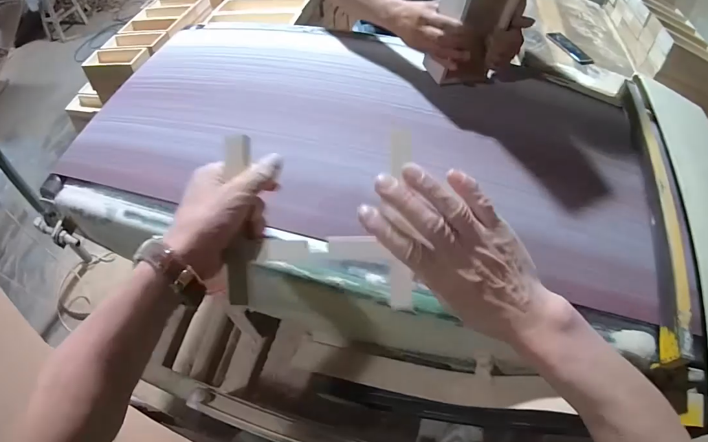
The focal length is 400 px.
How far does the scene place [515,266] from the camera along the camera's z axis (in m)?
0.285

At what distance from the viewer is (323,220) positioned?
19.93 inches

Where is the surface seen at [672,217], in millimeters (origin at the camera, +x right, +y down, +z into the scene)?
(455, -15, 437)

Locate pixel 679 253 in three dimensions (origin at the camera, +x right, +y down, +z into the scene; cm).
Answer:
(44.1, 3.4, 40.5)

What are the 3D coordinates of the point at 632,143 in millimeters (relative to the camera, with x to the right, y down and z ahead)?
(499, -152, 582)

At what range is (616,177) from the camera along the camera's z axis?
530mm

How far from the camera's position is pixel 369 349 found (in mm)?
571

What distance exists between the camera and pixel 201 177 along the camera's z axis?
32.4 centimetres

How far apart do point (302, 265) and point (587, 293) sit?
351 millimetres

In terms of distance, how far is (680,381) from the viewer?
0.362 m

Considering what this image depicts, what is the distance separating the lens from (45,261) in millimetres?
1227

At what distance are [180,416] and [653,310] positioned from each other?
1.143 meters

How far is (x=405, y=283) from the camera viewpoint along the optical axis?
32.7 centimetres

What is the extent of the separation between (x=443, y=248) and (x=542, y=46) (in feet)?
3.425

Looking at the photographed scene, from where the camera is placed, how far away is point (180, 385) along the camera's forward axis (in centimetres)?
72.2
